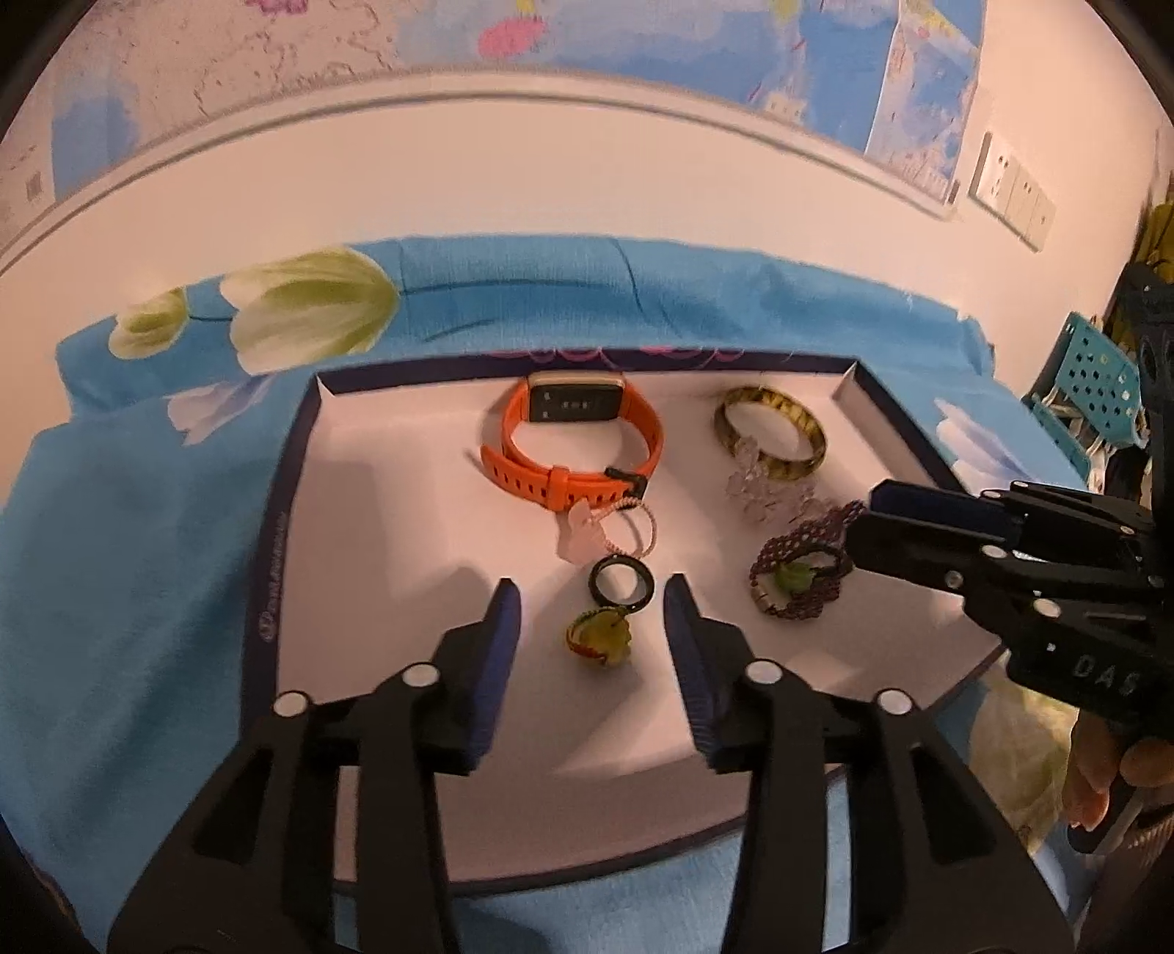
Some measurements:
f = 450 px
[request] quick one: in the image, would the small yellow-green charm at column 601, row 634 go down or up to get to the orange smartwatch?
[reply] Up.
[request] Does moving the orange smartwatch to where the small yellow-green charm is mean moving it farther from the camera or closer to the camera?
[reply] Closer.
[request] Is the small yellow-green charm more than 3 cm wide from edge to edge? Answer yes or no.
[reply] No.
